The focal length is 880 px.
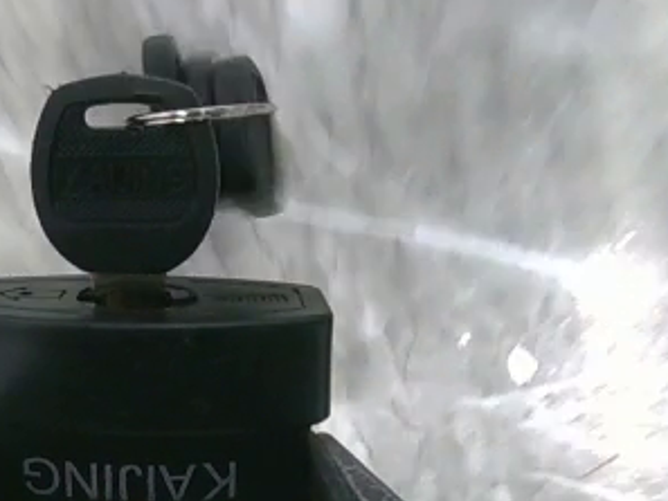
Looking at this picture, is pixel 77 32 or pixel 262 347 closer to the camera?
pixel 262 347

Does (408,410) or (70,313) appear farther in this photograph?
(408,410)

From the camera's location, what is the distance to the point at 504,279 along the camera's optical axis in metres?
0.226

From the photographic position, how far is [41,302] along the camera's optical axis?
0.127 meters

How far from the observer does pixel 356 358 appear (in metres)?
0.228

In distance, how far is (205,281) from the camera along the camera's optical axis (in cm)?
14.8

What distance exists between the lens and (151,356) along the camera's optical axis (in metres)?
0.116

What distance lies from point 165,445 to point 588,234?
0.457 feet

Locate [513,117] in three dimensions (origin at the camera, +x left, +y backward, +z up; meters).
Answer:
(-0.041, -0.223, 0.031)

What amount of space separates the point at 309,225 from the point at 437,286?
35 millimetres

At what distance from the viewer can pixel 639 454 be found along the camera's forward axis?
230 mm

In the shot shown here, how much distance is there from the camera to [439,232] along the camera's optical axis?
225 millimetres

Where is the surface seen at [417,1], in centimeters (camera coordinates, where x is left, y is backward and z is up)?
(-1.8, -22.0, 5.8)

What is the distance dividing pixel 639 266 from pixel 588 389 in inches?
1.27

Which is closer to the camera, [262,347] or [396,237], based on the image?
[262,347]

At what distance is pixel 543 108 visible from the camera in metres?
0.223

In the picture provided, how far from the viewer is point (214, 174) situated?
127 millimetres

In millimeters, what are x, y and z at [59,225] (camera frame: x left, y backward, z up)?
(39, -123, 4)

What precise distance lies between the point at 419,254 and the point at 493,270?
0.018 metres

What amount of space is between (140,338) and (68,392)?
0.50 inches

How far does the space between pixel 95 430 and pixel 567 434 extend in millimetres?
147
